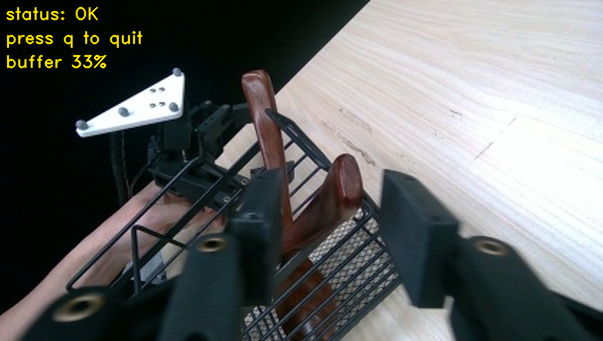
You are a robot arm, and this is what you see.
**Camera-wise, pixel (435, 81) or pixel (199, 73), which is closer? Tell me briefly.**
pixel (435, 81)

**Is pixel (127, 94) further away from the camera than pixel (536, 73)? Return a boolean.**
True

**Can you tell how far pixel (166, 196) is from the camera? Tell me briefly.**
Maybe 11.0in.

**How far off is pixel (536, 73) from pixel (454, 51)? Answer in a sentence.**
They're about 3.1in apart.

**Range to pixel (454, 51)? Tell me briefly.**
Somewhere near 11.9in.

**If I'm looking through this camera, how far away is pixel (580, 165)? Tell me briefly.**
Somewhere near 8.0in.

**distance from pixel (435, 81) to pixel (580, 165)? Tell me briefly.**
~5.4in

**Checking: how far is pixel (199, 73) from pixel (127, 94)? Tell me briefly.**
Roughly 8.5in.

